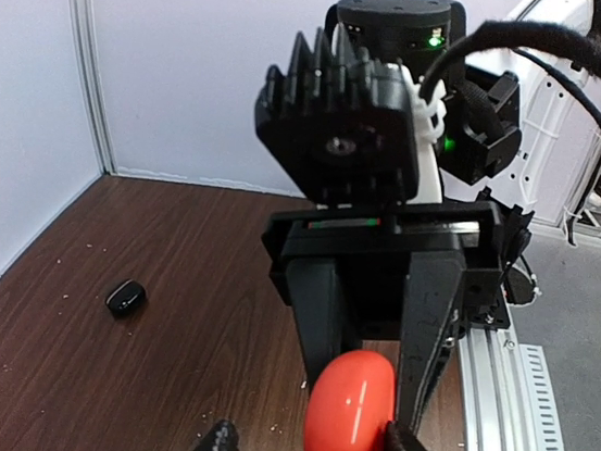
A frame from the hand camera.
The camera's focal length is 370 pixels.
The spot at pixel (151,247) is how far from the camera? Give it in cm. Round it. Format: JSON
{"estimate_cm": 54}
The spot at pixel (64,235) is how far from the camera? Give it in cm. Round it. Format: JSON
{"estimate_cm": 56}
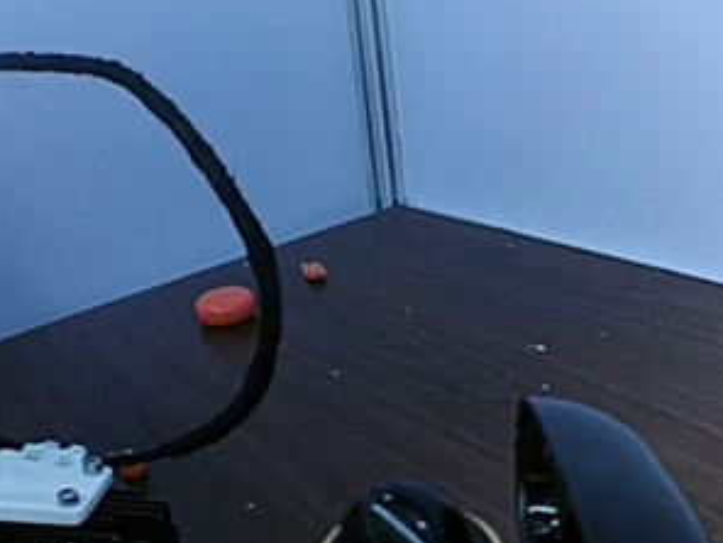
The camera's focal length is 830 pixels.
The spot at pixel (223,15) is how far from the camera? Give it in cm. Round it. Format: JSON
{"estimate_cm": 81}
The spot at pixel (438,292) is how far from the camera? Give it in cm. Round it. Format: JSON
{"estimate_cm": 68}
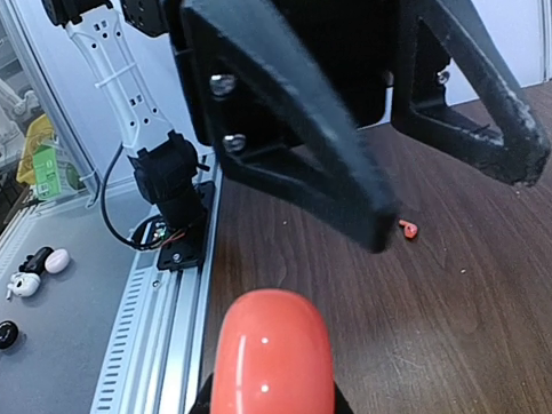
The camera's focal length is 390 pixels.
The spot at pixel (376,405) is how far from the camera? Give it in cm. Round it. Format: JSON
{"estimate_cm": 29}
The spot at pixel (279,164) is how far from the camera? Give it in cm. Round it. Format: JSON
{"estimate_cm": 11}
